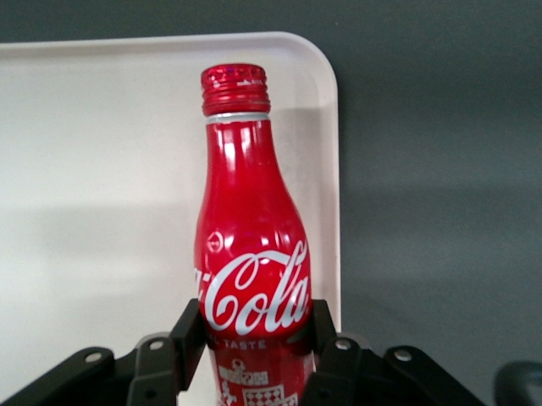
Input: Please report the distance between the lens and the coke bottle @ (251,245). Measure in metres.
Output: 0.12 m
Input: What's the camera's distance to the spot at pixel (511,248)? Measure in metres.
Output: 0.21 m
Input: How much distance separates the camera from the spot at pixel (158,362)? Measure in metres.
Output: 0.10 m
